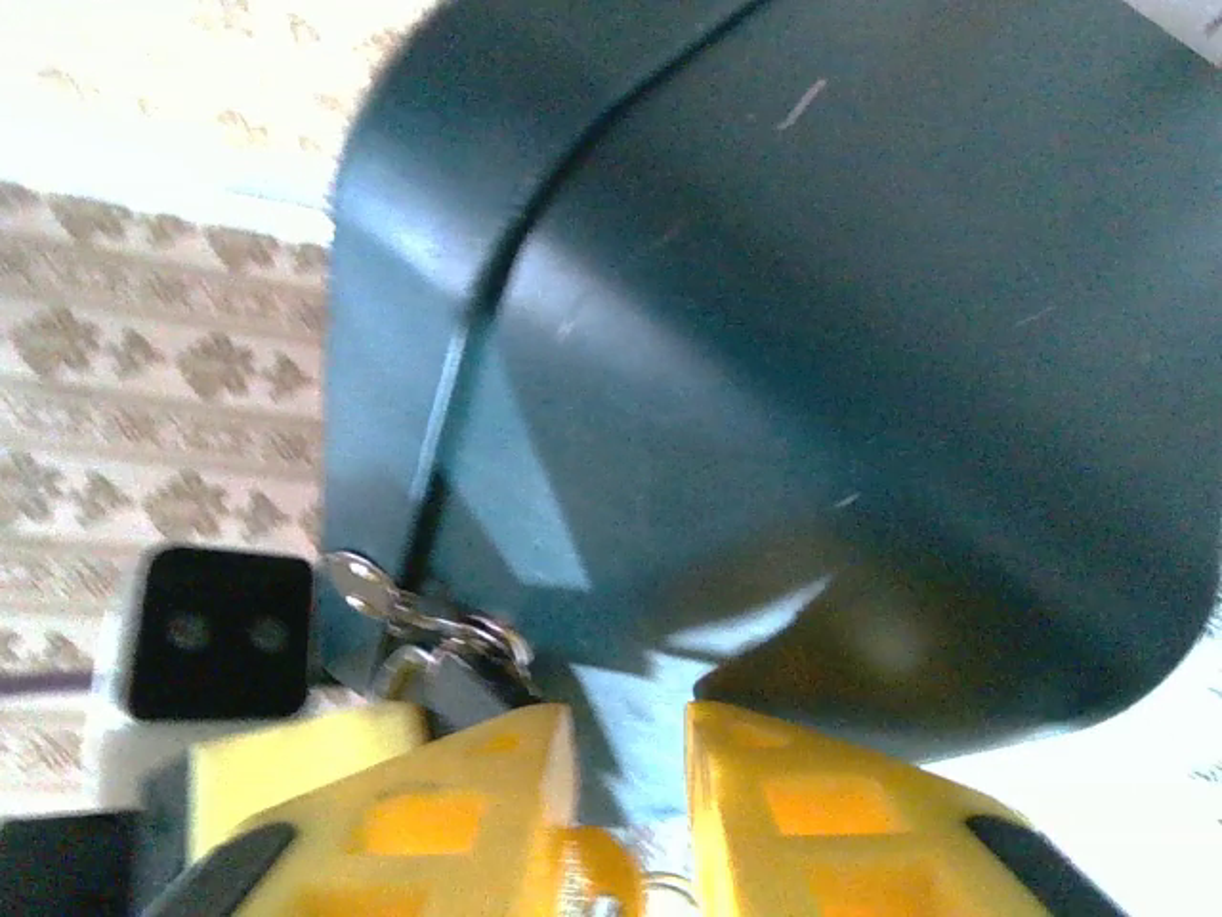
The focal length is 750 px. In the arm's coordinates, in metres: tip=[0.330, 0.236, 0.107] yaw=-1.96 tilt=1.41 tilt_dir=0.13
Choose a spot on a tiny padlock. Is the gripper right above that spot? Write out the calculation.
Tiny padlock: at (455, 665)
Where the gripper would land: (1174, 772)
Error right in the picture: about -0.016 m
Error up in the picture: about 0.013 m
Picture right, in the arm's axes = (cos(yaw), sin(yaw)) = (cos(-1.96), sin(-1.96)) = (-0.379, -0.925)
Picture up, in the arm's axes = (-sin(yaw), cos(yaw)) = (0.925, -0.379)
Move = error right * picture right + error up * picture up = -0.016 * (-0.379, -0.925) + 0.013 * (0.925, -0.379) = (0.018, 0.010) m
Target = tip + move = (0.330, 0.236) + (0.018, 0.010) = (0.348, 0.246) m
Length of the move = sqrt(0.018^2 + 0.010^2) = 0.021 m
Lined up (within 0.02 m)? 0.021 >= 0.02, so no
